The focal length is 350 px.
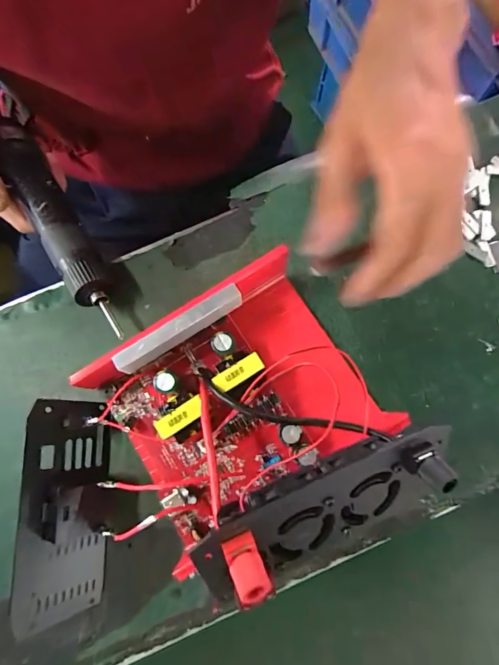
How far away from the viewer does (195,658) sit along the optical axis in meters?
0.363

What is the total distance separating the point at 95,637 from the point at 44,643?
0.036m

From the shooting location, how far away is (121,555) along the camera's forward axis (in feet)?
0.802

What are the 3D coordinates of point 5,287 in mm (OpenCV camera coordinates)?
(-644, -117, 930)

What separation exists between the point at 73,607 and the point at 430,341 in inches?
12.49

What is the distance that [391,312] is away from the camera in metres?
0.283

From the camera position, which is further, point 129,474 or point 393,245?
point 129,474

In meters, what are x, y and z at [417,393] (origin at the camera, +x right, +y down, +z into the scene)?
(0.127, 0.047, 0.266)

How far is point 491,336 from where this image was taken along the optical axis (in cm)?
27.8

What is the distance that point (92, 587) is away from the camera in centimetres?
23.4

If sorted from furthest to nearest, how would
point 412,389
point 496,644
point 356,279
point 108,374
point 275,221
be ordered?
point 496,644, point 275,221, point 412,389, point 108,374, point 356,279

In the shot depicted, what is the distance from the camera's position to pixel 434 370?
0.892 ft

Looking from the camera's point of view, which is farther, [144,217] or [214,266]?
[144,217]

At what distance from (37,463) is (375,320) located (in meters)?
0.262

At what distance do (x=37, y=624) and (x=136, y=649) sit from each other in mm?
70

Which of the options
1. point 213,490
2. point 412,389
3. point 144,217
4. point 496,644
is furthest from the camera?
point 496,644

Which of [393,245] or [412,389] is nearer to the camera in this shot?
[393,245]

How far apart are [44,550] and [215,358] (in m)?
0.164

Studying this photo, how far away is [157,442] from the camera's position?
24.5 centimetres

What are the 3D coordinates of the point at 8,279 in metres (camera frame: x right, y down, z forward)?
(-0.658, -0.143, 0.963)

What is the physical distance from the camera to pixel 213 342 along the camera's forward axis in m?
0.236

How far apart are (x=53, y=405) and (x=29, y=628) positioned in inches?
5.34

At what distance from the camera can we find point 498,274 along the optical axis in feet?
0.947
